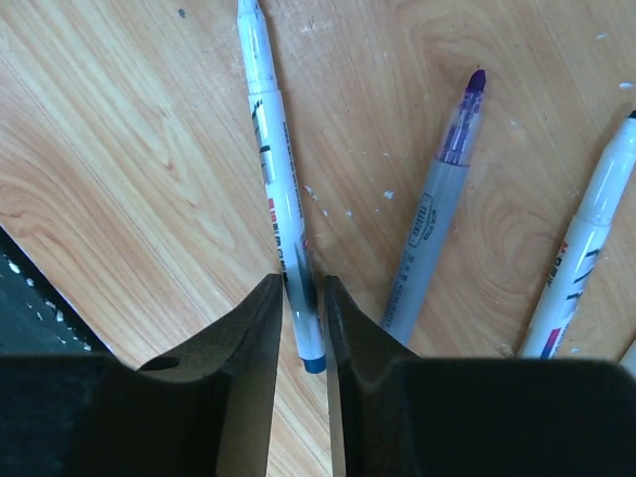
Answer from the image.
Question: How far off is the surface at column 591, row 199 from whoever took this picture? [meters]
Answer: 0.118 meters

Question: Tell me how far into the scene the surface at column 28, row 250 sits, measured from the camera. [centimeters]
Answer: 17.2 centimeters

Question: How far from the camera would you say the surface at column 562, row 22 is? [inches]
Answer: 4.3 inches

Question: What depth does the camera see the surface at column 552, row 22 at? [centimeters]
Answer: 10.9 centimeters

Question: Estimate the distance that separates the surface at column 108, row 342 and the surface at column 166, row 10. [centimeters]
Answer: 13.6 centimeters

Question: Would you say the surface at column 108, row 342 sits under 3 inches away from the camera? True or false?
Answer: False

